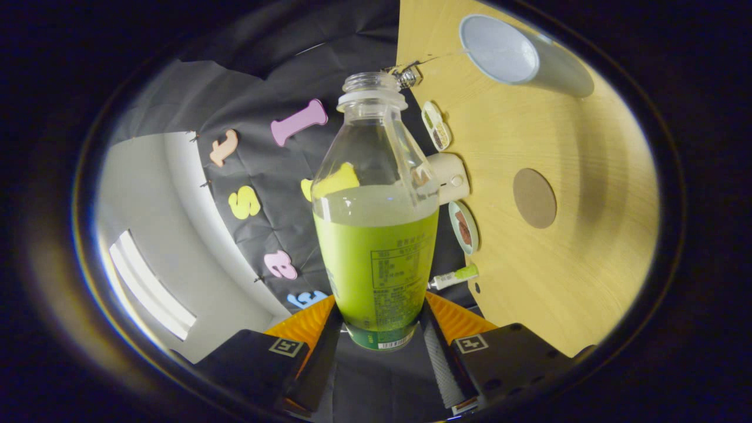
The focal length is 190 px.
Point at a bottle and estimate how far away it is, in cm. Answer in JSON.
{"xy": [374, 188], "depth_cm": 7.3}
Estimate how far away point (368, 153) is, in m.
0.074
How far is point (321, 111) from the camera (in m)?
0.682
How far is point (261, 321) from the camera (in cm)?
132.6
